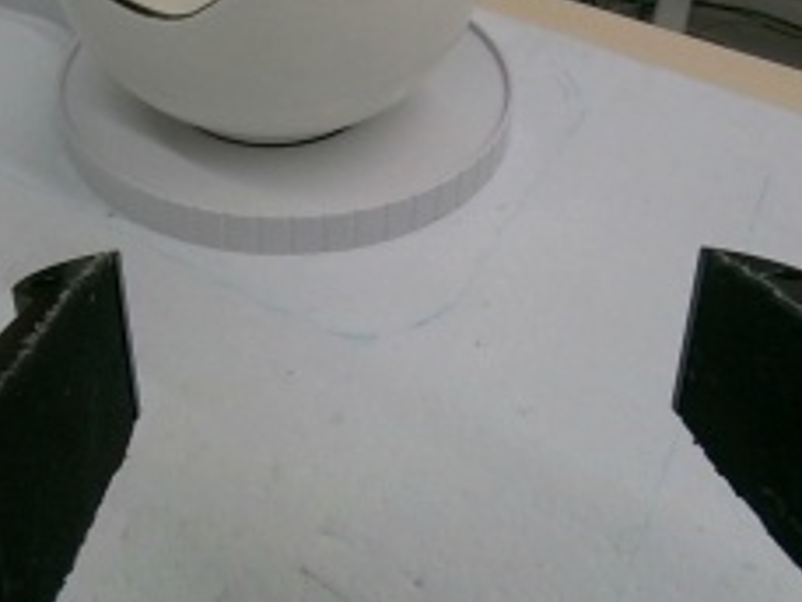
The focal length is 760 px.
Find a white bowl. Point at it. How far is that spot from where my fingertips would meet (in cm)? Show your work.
Where the fingertips would meet: pixel (406, 383), depth ≈ 11.2 cm
White bowl: pixel (271, 26), depth ≈ 19.2 cm
Ahead = object depth − fingertip depth = 19.2 − 11.2 = 8.0 cm
Right of the fingertips ≈ -2.8 cm
Down from the fingertips ≈ -8.6 cm
Straight-line distance = √(ahead² + right² + down²) = √(8.0² + (-2.8)² + (-8.6)²) = 12.1 cm
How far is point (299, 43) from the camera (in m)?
0.198
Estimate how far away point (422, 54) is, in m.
0.222
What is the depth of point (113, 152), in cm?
25.0
